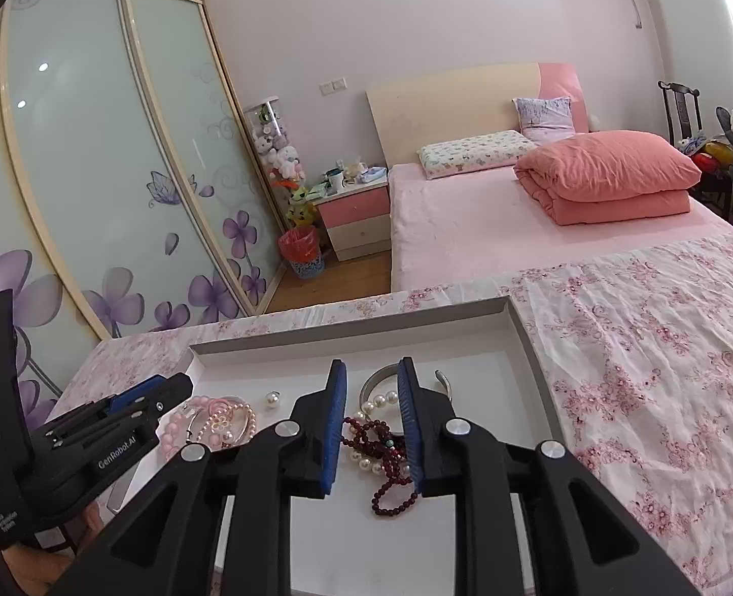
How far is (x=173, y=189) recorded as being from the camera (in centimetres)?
122.8

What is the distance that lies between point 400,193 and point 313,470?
5.130ft

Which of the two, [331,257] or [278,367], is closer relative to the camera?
[278,367]

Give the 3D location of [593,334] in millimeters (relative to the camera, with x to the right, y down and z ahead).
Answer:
(183, 31, 204)

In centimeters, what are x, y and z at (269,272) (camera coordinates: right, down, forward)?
(-64.4, -16.8, 201.1)

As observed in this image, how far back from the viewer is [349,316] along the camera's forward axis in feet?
1.079

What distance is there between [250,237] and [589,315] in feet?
6.259

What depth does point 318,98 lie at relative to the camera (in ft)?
5.760

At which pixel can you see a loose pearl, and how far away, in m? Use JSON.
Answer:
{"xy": [271, 399], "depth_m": 0.247}

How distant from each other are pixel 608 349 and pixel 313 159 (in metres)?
2.152

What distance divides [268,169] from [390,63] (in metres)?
1.068

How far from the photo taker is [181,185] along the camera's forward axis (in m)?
1.266

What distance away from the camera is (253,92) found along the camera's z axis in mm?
1726

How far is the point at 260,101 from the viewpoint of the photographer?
5.786 feet

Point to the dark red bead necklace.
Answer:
(388, 455)

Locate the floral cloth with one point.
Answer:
[652,365]

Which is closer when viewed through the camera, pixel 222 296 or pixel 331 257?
pixel 222 296

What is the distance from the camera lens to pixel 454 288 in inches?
12.32

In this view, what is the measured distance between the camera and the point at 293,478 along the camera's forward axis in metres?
0.062

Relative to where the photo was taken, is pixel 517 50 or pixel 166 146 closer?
pixel 166 146
